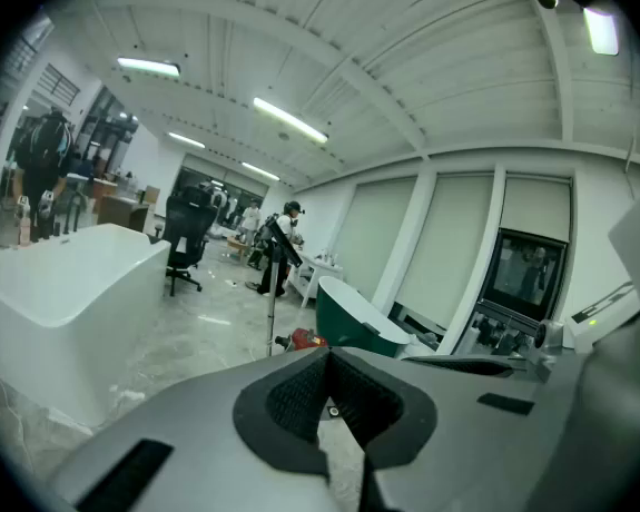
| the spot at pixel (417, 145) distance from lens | 1.781 m. |
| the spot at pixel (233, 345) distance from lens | 1.236 m. |
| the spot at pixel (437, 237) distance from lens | 1.792 m. |
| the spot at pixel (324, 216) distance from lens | 4.002 m. |
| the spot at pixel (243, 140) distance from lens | 3.811 m. |
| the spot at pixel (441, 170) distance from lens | 1.851 m. |
